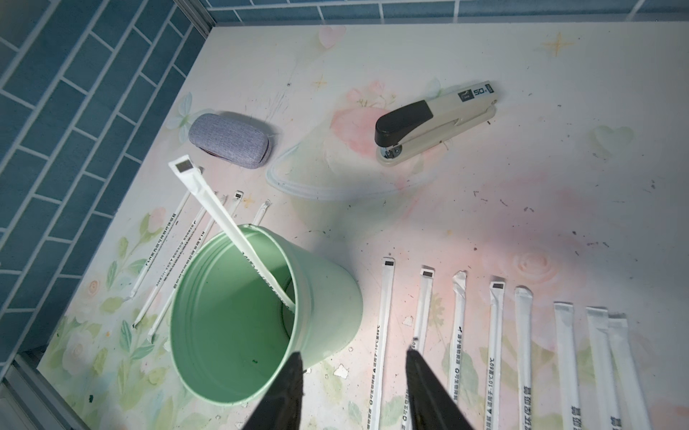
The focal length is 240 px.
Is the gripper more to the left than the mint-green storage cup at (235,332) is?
no

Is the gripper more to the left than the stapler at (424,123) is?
yes

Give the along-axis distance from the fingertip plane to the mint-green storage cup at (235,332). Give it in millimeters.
The mint-green storage cup at (235,332) is 93 mm ahead.

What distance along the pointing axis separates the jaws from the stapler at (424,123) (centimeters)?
It's 23.9 cm.

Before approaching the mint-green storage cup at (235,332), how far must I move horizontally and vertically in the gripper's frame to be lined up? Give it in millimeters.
The alignment correction needed for the mint-green storage cup at (235,332) in the gripper's frame is 104 mm to the left and 95 mm down.

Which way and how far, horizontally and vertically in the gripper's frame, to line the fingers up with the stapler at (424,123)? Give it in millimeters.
The sideways and vertical offset from the gripper's axis to the stapler at (424,123) is 87 mm to the right and 59 mm up.

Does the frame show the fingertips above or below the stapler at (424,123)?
The fingertips appear below the stapler at (424,123) in the frame.

